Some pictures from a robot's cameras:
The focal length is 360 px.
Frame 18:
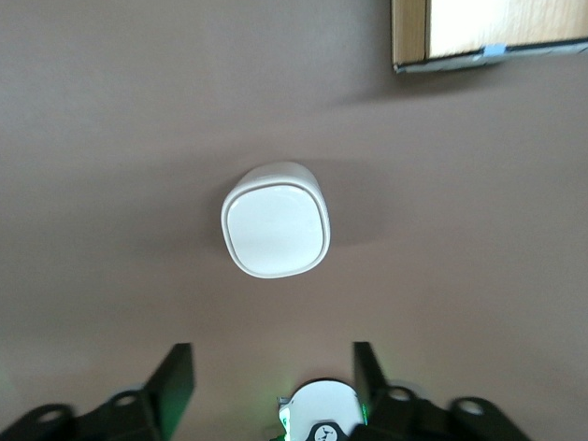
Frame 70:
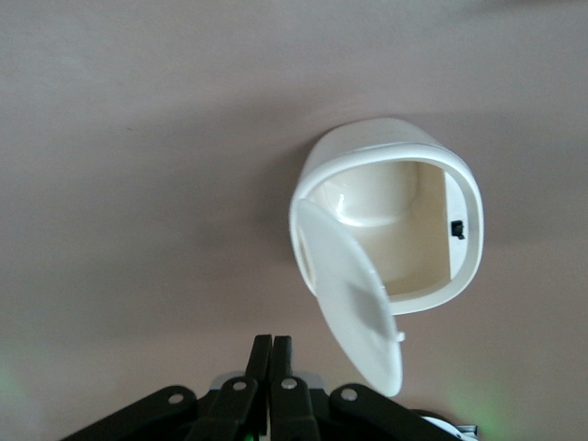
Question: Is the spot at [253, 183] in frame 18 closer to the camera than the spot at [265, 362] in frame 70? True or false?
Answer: false

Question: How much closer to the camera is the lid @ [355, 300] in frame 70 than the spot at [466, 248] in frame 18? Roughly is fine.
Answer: 40 cm

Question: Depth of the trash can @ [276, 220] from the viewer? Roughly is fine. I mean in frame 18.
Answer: 45 cm

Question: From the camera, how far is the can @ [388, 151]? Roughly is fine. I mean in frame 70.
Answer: 23 cm

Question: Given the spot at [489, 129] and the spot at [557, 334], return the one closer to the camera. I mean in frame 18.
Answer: the spot at [489, 129]

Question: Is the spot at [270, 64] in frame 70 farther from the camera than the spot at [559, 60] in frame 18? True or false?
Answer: false

